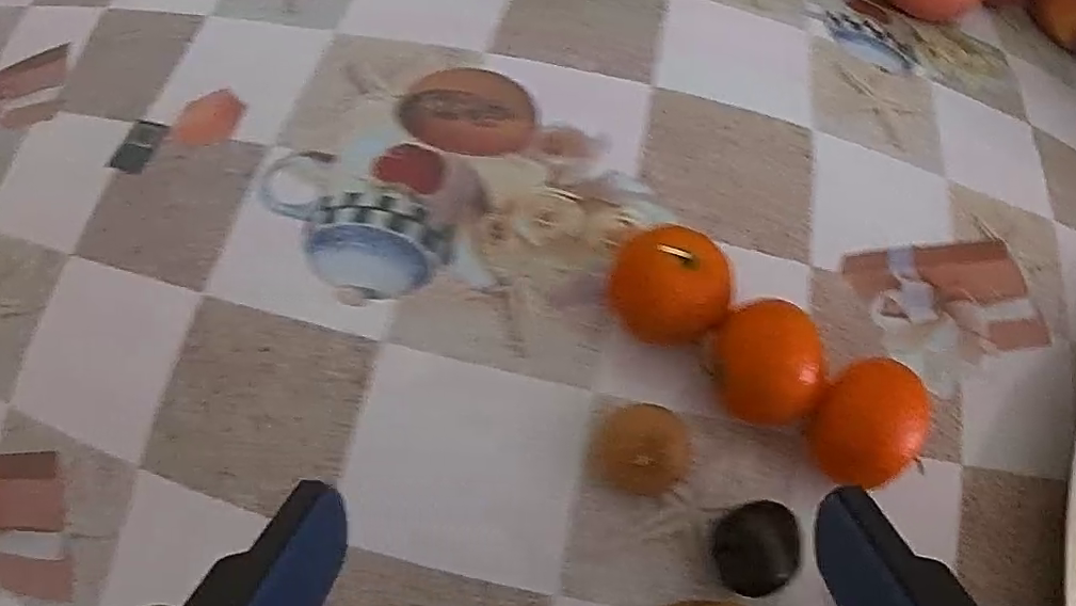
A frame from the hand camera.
### What's the brown fruit at column 643, row 451's width?
0.027 meters

### please estimate depth for the dark fruit at column 755, row 543
0.162 meters

### please estimate depth for the brown fruit at column 643, row 451
0.167 meters

